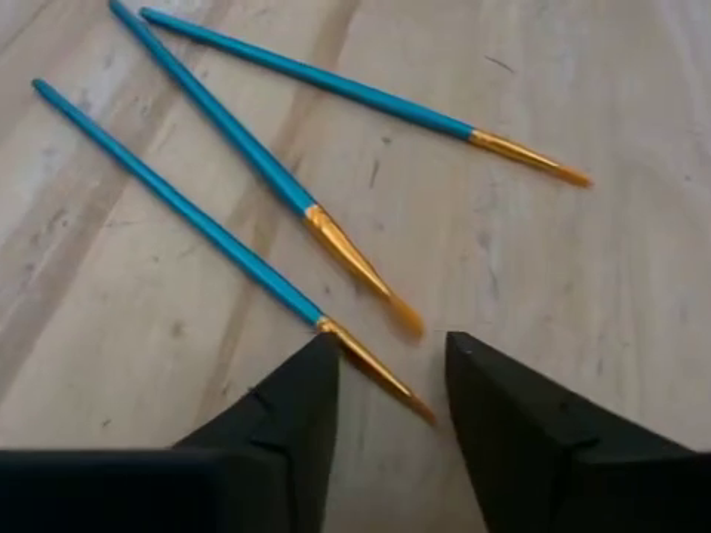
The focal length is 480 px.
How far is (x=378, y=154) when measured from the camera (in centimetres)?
10.2

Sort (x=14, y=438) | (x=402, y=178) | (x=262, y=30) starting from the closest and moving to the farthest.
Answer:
(x=14, y=438), (x=402, y=178), (x=262, y=30)

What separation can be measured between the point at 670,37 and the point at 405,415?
119 millimetres

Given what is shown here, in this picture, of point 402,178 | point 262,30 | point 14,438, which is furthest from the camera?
point 262,30

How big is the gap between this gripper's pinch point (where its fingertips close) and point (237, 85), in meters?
0.072

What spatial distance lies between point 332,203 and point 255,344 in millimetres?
32

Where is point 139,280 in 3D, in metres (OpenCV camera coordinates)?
(-0.040, 0.003, 0.087)

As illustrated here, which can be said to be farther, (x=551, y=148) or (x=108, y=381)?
(x=551, y=148)

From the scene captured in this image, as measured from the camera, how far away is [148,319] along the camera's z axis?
83 mm

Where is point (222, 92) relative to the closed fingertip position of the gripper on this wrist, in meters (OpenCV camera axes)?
(-0.039, -0.060, 0.002)

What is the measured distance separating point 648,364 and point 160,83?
0.395 ft

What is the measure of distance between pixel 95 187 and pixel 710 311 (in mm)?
123

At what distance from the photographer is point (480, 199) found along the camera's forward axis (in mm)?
97

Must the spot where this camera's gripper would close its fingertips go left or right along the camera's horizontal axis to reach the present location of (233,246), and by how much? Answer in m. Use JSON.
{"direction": "left", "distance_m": 0.030}

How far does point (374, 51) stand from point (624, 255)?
7.5 centimetres

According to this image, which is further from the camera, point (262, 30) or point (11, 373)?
point (262, 30)

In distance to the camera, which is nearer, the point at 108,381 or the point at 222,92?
the point at 108,381

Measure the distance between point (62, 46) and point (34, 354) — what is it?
0.270ft

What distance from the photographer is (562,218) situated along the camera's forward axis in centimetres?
9.6

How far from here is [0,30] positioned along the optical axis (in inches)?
4.69

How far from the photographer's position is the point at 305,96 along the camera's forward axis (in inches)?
4.28

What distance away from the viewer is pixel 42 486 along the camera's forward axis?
0.028 m

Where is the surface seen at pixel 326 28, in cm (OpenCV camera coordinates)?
(-0.8, -6.1, 12.3)

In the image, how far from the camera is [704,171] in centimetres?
10.3

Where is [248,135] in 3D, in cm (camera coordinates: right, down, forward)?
(-2.2, -2.7, 9.8)

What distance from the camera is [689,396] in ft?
0.264
